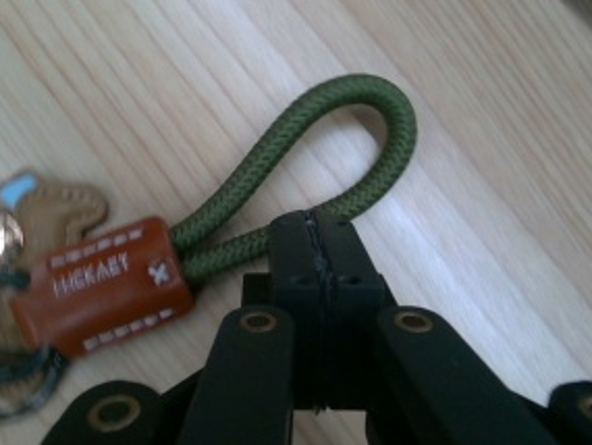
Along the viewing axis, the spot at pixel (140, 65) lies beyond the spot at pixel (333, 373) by 3.8cm.
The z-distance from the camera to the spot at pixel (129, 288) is 10.0cm.
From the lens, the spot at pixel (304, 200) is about 11.6cm away.
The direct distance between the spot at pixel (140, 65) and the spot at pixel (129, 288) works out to 5.9cm.
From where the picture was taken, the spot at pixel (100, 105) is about 11.6cm away.
